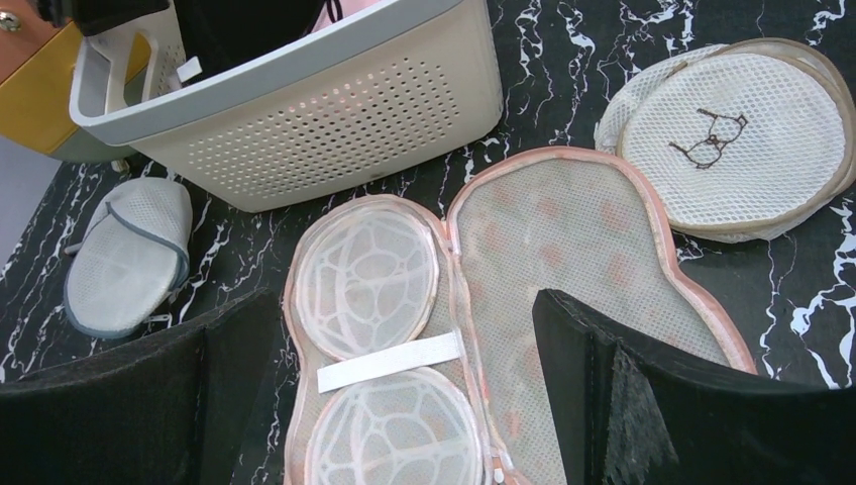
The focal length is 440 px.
[request] On which side, left or right, of the fingers is the cream perforated basket at (363, 100)?
[reply] left
[request] How far does the hand have to reach forward to get level with the cream perforated basket at (363, 100)? (in inches)
[reply] 9.5 in
